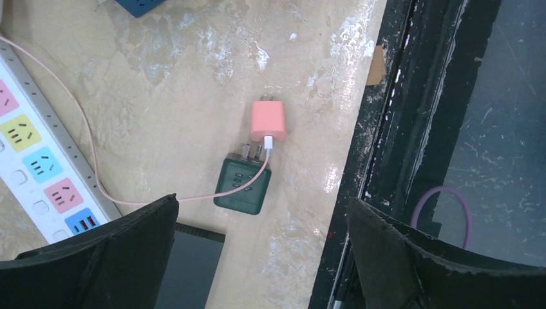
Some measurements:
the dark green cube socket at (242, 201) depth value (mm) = 318
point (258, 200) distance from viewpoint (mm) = 321
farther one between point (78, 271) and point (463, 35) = point (463, 35)
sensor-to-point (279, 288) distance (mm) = 403
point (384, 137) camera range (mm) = 384
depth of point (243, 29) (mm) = 344
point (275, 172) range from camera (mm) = 376
